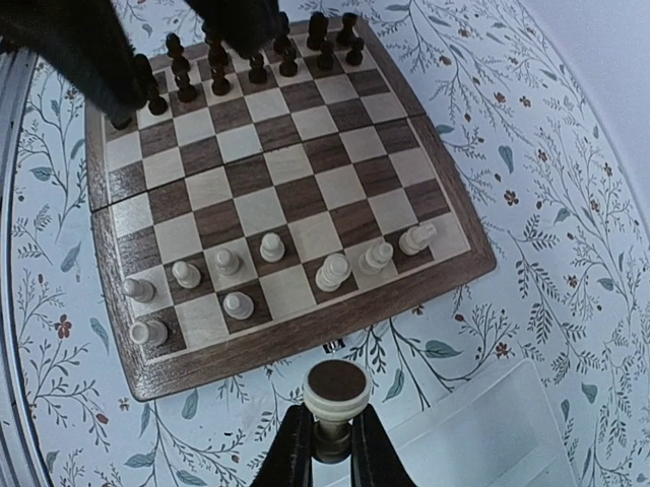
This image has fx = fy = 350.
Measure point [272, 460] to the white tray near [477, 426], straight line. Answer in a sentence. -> They're about 9.5 in apart.
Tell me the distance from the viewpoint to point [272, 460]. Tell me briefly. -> Somewhere near 2.5 in.
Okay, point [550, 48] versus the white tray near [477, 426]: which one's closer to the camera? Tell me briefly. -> Going with the white tray near [477, 426].
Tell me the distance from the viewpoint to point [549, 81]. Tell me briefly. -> 14.3 in or so.
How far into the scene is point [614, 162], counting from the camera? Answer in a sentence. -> Point [614, 162] sits about 13.5 in away.
